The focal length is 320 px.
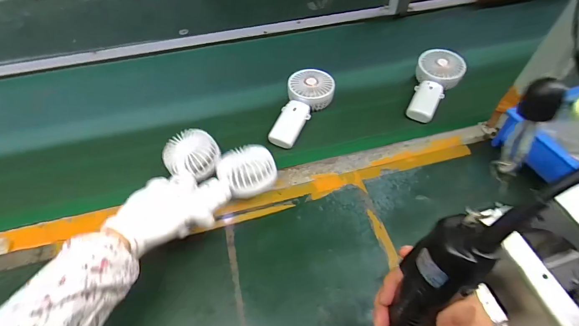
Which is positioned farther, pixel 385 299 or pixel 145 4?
pixel 145 4

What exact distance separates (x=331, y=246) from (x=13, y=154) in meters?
0.69

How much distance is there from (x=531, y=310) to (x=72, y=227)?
57.6 cm

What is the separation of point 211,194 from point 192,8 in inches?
29.97

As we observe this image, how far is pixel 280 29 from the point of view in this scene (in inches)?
31.05

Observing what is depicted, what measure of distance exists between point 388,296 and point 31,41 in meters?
0.99

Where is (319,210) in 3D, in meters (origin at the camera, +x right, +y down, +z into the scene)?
(0.047, 0.072, 0.485)

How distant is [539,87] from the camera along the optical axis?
45.6 centimetres

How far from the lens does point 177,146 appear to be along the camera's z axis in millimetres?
515

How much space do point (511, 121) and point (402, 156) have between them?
173 millimetres

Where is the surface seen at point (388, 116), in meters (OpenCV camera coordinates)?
(0.194, -0.091, 0.618)

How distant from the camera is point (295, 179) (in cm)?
51.6

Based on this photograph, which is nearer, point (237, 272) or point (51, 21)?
point (237, 272)

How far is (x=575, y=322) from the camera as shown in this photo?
0.25m

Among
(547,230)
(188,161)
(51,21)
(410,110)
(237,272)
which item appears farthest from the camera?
(51,21)

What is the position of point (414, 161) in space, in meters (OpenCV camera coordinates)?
(0.211, -0.002, 0.531)

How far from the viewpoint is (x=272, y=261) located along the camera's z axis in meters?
0.44

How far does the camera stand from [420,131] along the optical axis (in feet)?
1.95

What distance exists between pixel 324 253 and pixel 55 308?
310 millimetres

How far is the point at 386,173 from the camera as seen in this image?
0.52 m

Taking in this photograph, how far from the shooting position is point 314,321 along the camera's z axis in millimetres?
394

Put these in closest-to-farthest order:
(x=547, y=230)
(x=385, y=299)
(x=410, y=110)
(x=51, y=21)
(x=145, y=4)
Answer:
1. (x=385, y=299)
2. (x=547, y=230)
3. (x=410, y=110)
4. (x=51, y=21)
5. (x=145, y=4)

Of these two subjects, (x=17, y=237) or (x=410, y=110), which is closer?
(x=17, y=237)
